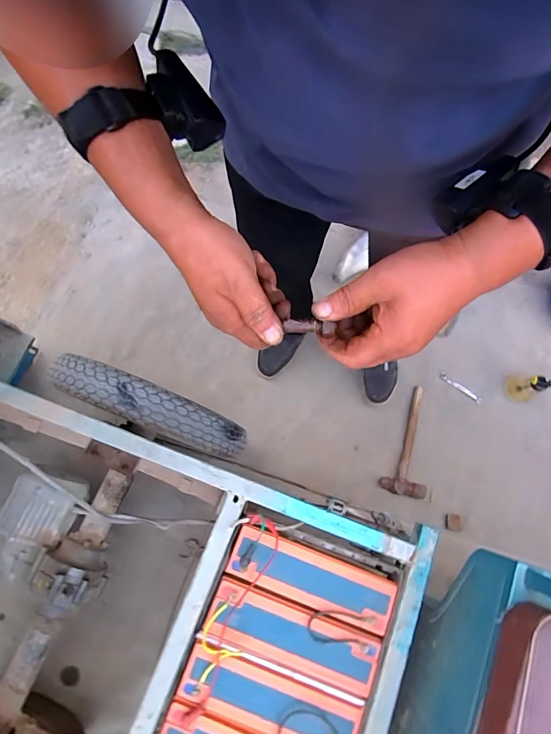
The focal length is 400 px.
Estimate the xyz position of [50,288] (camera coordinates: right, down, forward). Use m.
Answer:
(-0.684, -0.242, 1.270)

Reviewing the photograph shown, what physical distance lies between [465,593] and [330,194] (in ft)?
1.93

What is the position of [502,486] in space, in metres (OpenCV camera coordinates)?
(0.641, 0.336, 1.070)

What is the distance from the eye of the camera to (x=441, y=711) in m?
0.51

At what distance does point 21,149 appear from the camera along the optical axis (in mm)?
1350

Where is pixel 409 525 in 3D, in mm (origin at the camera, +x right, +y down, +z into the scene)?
(359, 420, 1026)

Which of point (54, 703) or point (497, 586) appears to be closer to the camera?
point (497, 586)

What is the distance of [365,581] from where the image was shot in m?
0.63

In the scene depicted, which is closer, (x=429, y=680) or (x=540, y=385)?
(x=429, y=680)

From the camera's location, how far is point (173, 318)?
48.86 inches

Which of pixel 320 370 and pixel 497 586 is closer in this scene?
pixel 497 586

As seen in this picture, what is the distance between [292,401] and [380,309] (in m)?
0.87

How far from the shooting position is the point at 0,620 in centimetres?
105.1

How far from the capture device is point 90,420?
0.65m

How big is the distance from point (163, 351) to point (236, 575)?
74.8 centimetres

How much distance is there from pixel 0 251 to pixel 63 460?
0.74 m

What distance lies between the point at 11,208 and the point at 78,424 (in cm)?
106.6

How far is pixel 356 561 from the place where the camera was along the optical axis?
665 mm

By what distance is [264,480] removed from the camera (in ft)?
3.33

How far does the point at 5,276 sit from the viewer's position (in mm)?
1270

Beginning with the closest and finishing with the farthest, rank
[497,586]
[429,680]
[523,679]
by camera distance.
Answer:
[523,679], [497,586], [429,680]

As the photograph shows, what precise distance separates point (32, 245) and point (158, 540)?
983 millimetres

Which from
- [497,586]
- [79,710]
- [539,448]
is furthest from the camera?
[539,448]
